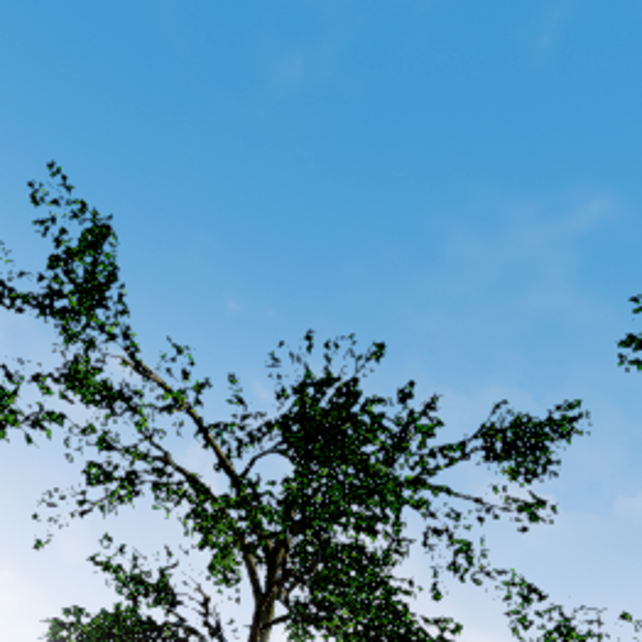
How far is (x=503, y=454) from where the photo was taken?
46056 mm

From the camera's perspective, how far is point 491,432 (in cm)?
4568

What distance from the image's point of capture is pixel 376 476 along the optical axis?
37294 mm

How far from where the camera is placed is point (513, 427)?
46.2 metres
